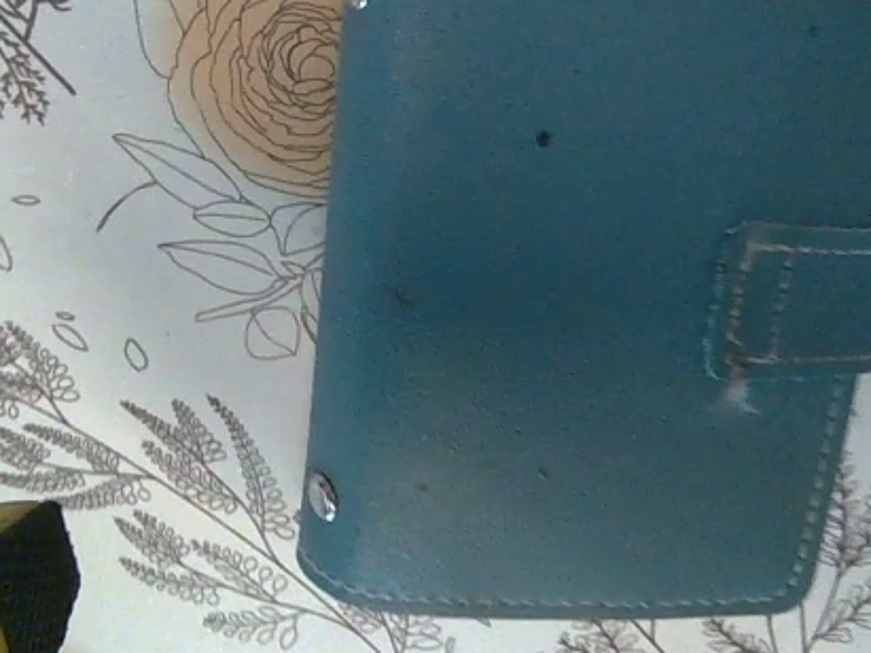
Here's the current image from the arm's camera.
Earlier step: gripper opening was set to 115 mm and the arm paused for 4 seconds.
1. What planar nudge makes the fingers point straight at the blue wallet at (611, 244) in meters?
Right by 0.018 meters and up by 0.022 meters.
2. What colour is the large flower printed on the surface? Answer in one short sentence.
The large flower is a pale orange or peach colour.
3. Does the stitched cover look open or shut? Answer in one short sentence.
It looks shut.
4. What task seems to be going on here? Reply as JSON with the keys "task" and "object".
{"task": "possibly reaching for or handling an item lying on a surface", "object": "wallet-like case with a strap"}
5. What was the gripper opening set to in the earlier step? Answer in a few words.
115 mm
